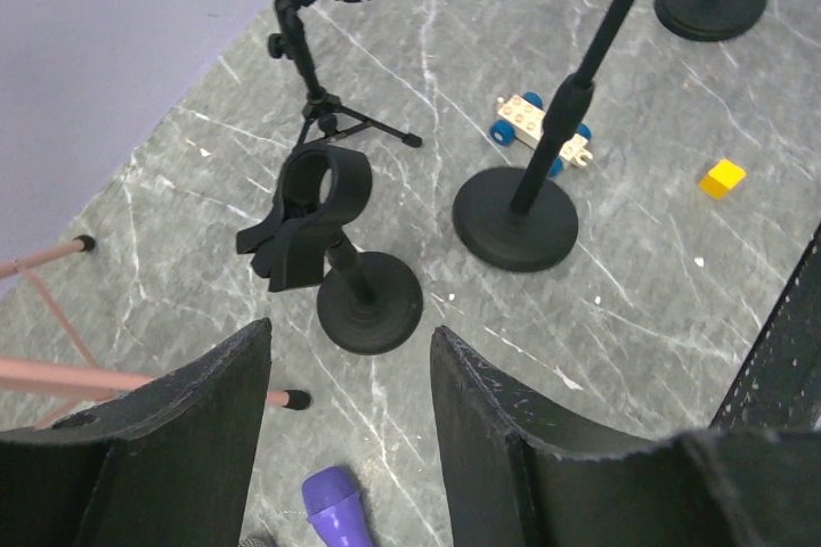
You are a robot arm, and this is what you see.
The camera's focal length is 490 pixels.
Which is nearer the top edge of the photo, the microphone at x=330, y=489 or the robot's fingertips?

the robot's fingertips

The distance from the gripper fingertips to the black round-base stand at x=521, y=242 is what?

roughly 35.1 centimetres

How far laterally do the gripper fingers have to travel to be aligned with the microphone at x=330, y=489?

left by 2.9 centimetres

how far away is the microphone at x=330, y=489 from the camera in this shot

roughly 42.5 centimetres

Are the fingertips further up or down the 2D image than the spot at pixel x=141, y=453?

up

